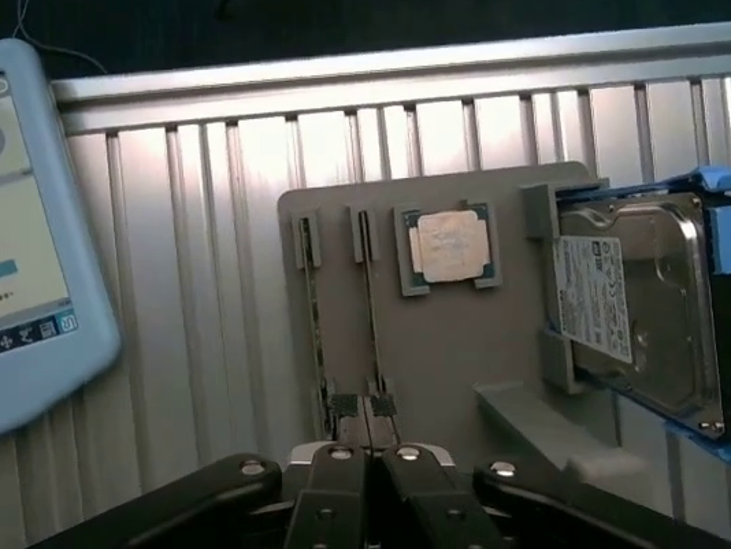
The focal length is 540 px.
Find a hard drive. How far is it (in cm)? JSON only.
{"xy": [659, 326], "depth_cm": 23.6}
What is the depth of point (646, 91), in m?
0.367
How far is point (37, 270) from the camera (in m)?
0.321
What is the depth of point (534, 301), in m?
0.355
